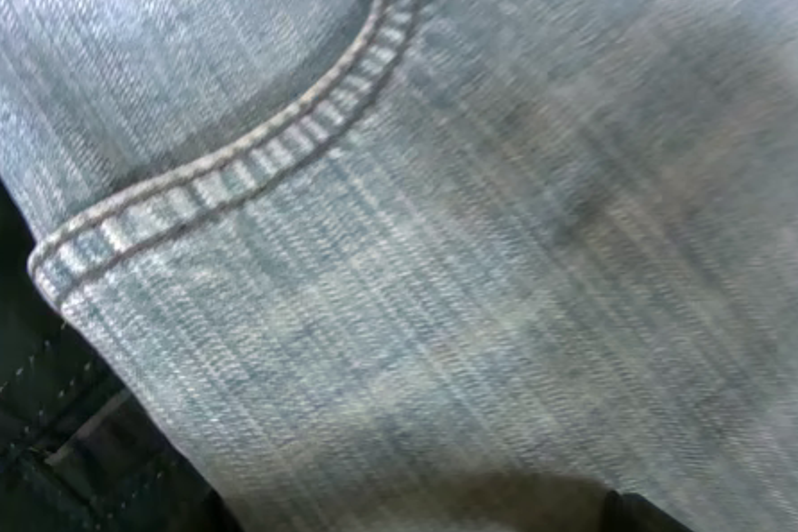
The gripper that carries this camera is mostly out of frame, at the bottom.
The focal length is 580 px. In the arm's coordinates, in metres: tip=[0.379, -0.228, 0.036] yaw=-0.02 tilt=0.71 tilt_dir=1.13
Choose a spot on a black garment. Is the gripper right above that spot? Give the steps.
Black garment: pixel (33, 497)
Spot straight below the gripper: (423, 517)
Gap right in the picture ≈ -0.064 m
Gap up in the picture ≈ 0.002 m
Picture right, in the arm's axes = (cos(yaw), sin(yaw)) = (cos(-0.02), sin(-0.02)) = (1.000, -0.020)
Picture up, in the arm's axes = (-sin(yaw), cos(yaw)) = (0.020, 1.000)
Move = gap right * picture right + gap up * picture up = -0.064 * (1.000, -0.020) + 0.002 * (0.020, 1.000) = (-0.064, 0.003) m
New position = tip + move = (0.379, -0.228) + (-0.064, 0.003) = (0.315, -0.225) m
Length of the move = sqrt((-0.064)^2 + 0.003^2) = 0.064 m
Lined up (within 0.02 m)? 0.064 >= 0.02, so no
